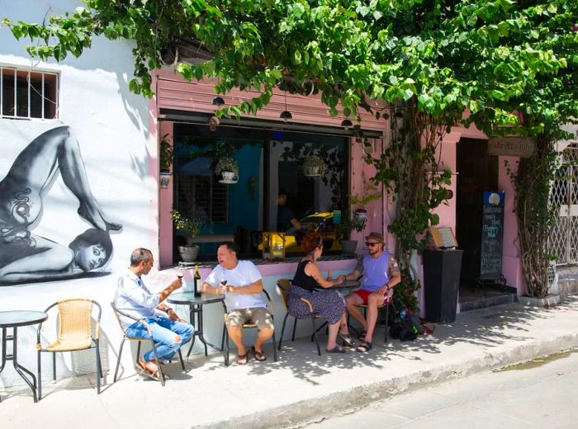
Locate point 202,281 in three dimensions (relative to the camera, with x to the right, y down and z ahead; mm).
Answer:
(-946, 738, 6359)

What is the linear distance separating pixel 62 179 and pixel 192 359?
7.62 feet

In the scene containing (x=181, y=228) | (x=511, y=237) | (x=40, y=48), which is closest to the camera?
(x=40, y=48)

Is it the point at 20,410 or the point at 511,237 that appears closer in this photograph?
the point at 20,410

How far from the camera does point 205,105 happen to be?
6.54 m

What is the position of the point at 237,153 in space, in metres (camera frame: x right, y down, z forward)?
(-0.64, -0.76, 7.19)

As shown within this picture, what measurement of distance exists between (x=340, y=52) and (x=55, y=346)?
11.9 feet

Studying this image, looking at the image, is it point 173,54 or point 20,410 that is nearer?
point 20,410

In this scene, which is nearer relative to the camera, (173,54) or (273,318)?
(173,54)

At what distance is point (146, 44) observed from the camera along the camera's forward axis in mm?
5156

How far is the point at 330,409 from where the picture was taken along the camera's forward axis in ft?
16.7

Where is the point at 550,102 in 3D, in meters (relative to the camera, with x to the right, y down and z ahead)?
(3.09, -1.32, 6.85)

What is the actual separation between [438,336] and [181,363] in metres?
3.31

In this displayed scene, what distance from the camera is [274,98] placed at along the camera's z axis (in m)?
7.06

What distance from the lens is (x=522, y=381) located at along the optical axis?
5.89m

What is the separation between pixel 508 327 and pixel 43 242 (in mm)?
5973

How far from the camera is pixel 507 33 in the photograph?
18.0 ft

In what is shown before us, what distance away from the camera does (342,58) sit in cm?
486

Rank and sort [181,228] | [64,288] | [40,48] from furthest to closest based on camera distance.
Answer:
[181,228] → [64,288] → [40,48]

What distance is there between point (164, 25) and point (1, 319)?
9.08 ft

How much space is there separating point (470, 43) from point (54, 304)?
4657 millimetres

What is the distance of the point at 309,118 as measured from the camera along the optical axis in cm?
747

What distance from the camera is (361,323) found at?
711 centimetres
